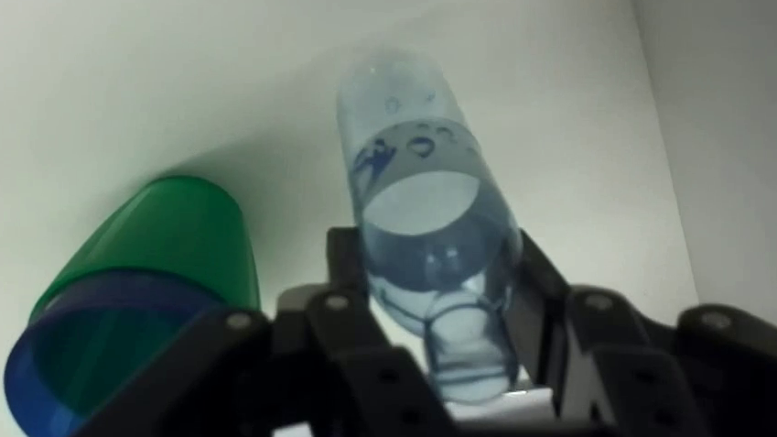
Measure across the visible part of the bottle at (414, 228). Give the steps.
True span ~ 3.4 cm
Opposite edges: (360, 239), (510, 210)
Apparent span = sqrt((510 - 360)**2 + (239 - 210)**2) = 153 px
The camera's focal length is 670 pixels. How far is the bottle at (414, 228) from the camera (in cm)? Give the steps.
Depth = focal length * true span / apparent span = 670 * 3.4 / 153 = 14.9 cm
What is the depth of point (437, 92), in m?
0.192
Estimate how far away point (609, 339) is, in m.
0.111
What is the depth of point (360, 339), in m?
0.114
